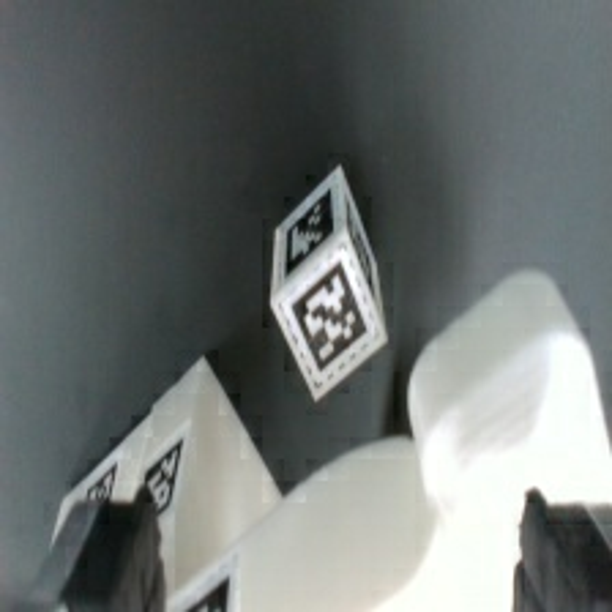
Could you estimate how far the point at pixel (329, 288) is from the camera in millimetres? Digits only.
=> 148
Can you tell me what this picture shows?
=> A small white block with black-and-white square markers sits on a dark grey surface, with larger white shapes, some also carrying markers, and dark gripper parts along the bottom.
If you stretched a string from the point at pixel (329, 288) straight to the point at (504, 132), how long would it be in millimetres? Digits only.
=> 76
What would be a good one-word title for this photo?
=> Markers
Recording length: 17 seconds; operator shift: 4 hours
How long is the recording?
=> The recording is 17 seconds long.
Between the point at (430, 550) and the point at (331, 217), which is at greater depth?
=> point at (331, 217)
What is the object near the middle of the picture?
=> A white block with square markers
